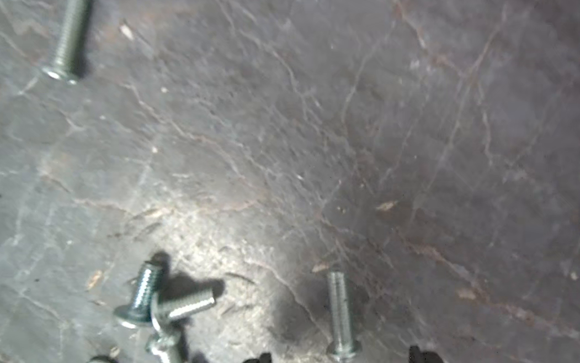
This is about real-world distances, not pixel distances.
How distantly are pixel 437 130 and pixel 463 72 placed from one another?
0.01 meters

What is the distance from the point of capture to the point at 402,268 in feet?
0.33

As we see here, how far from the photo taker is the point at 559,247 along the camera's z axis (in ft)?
0.30

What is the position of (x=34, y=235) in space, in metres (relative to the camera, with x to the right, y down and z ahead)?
(-0.072, 0.014, 0.118)

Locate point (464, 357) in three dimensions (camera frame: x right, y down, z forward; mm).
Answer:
(50, 47, 102)

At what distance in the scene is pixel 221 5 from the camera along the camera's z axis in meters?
0.10

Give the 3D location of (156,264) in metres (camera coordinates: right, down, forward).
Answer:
(-0.036, 0.022, 0.111)

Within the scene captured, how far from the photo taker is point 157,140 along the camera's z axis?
106 millimetres

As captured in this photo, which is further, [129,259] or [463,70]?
[129,259]

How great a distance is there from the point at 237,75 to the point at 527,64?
0.07 m

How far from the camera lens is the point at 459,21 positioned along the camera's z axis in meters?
0.09

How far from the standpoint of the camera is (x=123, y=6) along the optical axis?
0.333 ft

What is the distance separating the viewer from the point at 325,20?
0.09 metres

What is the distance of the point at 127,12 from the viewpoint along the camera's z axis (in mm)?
102

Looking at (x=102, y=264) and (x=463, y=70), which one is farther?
(x=102, y=264)

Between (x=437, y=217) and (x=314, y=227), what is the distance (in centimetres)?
3.4

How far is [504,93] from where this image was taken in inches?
3.46

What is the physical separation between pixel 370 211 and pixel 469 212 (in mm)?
27

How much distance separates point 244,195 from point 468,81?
0.216ft

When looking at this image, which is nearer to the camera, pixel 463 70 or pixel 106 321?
pixel 463 70

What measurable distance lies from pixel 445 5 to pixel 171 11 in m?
0.07
